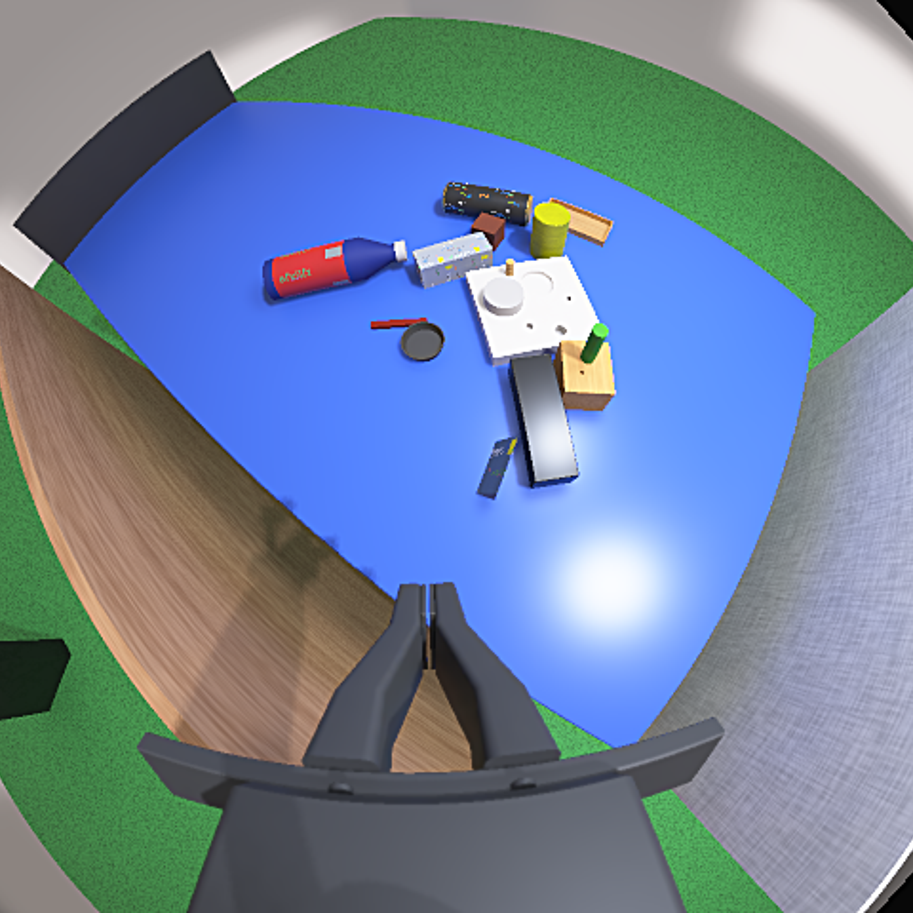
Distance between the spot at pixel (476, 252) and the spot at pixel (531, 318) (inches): 4.6
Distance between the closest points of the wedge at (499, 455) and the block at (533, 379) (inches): 0.4
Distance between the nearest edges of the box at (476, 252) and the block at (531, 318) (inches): 0.4
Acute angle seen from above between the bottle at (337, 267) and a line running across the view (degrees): 6
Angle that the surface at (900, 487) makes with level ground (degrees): 90
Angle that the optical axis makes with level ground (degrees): 75
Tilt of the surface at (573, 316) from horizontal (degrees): 1
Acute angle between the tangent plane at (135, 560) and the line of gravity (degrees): 0
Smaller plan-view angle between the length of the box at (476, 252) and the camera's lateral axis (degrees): 19
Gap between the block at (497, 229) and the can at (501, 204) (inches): 0.4
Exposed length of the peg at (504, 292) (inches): 0.8
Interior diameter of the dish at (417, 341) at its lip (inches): 2.1
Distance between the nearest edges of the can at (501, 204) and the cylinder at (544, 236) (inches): 0.9
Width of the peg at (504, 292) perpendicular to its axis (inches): 2.0
